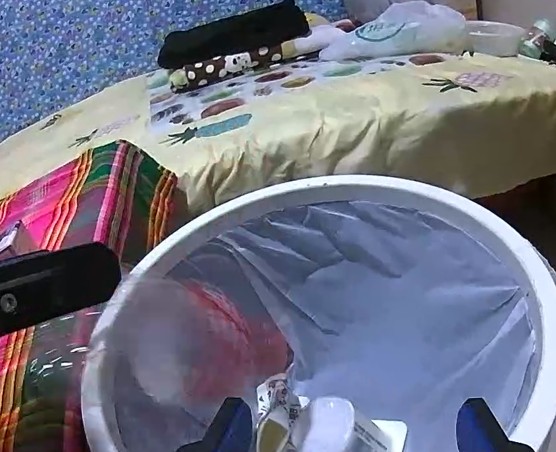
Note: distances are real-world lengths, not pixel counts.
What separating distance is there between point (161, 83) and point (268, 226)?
110.9 centimetres

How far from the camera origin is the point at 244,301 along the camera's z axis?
0.948ft

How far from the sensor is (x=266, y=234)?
11.08 inches

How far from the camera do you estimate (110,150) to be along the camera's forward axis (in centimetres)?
46.7

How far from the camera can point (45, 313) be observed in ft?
0.31

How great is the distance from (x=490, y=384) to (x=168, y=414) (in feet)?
0.57

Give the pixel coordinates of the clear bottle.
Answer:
(189, 331)

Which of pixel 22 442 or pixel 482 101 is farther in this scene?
pixel 482 101

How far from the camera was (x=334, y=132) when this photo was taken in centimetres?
58.9

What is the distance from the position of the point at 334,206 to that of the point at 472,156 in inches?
17.82

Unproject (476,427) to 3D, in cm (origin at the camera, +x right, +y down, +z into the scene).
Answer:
(4.7, 4.8, 8.0)

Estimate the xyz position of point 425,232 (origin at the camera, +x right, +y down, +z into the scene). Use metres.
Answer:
(0.092, 0.002, 0.243)

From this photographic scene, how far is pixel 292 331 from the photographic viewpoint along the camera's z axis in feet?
1.03

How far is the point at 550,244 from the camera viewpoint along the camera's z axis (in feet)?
2.63

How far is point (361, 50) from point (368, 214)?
0.79m

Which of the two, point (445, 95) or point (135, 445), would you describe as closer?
point (135, 445)

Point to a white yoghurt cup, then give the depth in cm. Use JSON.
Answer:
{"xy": [334, 440], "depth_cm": 20.9}

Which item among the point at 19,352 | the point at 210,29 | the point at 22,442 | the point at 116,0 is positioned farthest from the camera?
the point at 116,0

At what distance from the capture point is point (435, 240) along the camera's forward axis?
23.6 centimetres
